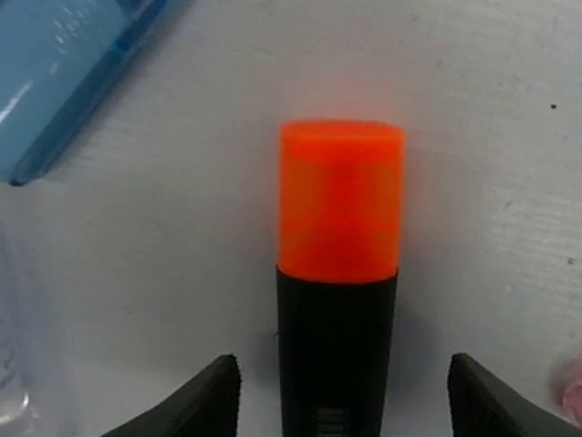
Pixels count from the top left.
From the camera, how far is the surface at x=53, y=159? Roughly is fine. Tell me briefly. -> 14 centimeters.
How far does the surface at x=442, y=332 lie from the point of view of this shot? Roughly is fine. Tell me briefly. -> The depth is 15 centimeters.
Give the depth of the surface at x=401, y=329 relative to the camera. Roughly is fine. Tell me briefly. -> The depth is 16 centimeters.
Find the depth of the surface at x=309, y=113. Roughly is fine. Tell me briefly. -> Somewhere near 14 centimeters.
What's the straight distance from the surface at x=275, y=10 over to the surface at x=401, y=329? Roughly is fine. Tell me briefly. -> It's about 8 centimeters.
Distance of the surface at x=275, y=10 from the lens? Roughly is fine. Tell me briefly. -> It's about 13 centimeters away.
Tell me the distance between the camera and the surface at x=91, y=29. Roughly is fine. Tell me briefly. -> Its depth is about 13 centimeters.
